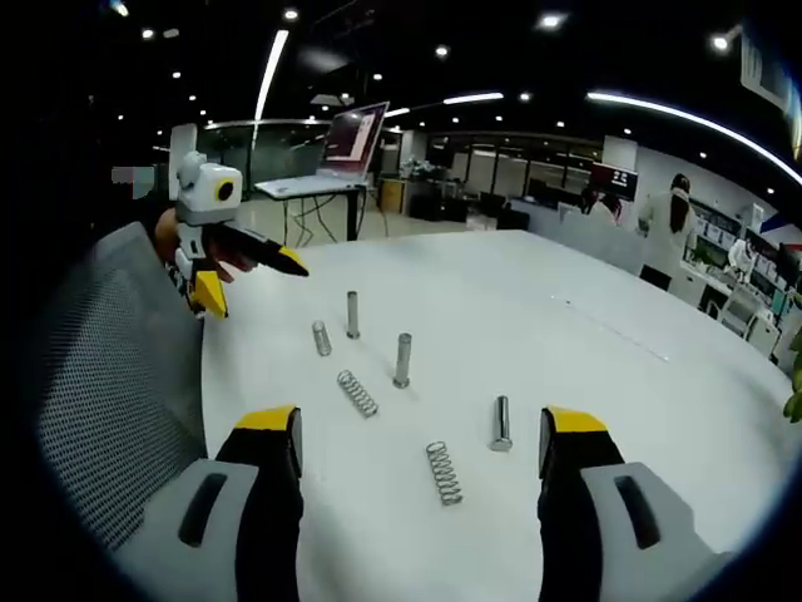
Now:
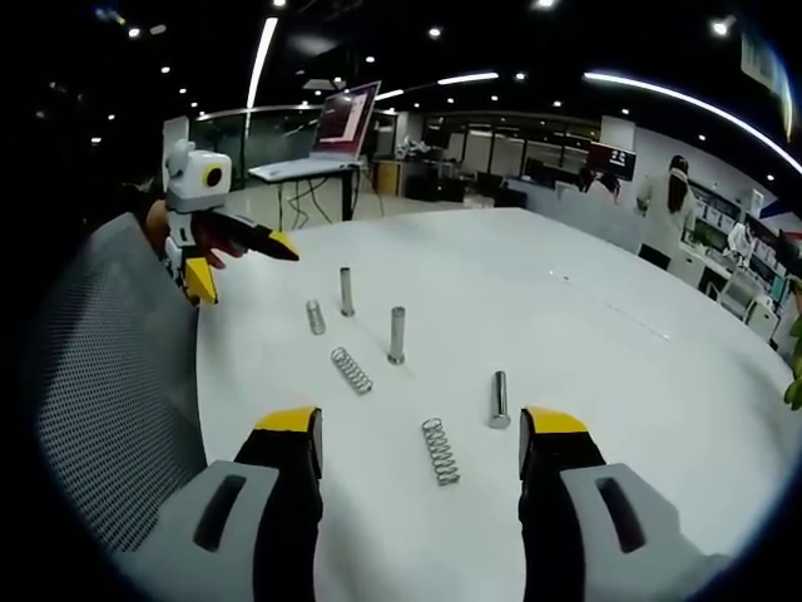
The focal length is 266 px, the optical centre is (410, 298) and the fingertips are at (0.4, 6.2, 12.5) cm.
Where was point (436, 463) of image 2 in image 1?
[440, 484]
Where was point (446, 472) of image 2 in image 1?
[450, 492]
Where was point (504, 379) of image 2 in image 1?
[506, 403]
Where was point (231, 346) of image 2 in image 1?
[237, 362]
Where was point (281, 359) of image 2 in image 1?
[287, 378]
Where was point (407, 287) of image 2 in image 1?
[412, 309]
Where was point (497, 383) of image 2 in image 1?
[499, 408]
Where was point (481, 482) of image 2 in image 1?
[484, 502]
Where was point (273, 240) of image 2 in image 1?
[283, 255]
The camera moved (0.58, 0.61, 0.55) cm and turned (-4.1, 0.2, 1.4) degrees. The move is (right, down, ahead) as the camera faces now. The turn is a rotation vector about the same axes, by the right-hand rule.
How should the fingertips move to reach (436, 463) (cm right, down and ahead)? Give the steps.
Same point in image 1: (440, 484)
Lens distortion: too large to triangulate
Depth by eye ≈ 15.9 cm
Right of the camera ≈ 1.8 cm
Down from the camera ≈ 11.5 cm
Offset = (right, down, depth) - fingertips = (1.8, 11.5, 15.9) - (0.4, 6.2, 12.5) = (1.4, 5.3, 3.4) cm
If I closed now, would that point be between the fingertips? no
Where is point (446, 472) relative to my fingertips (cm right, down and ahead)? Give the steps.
Same point in image 1: (450, 492)
Lens distortion: too large to triangulate
Depth by eye ≈ 15.3 cm
Right of the camera ≈ 2.5 cm
Down from the camera ≈ 11.9 cm
Offset = (right, down, depth) - fingertips = (2.5, 11.9, 15.3) - (0.4, 6.2, 12.5) = (2.1, 5.7, 2.8) cm
If I closed now, would that point be between the fingertips? no
